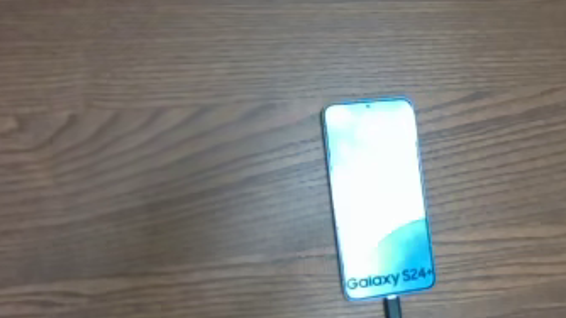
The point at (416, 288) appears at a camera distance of 42.6 cm.
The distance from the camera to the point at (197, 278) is 42.9 cm.
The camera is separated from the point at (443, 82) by 46.0 cm.
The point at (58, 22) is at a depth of 45.0 cm.
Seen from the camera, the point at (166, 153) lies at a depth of 44.0 cm.
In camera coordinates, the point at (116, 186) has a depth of 43.5 cm.
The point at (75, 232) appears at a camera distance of 43.0 cm.
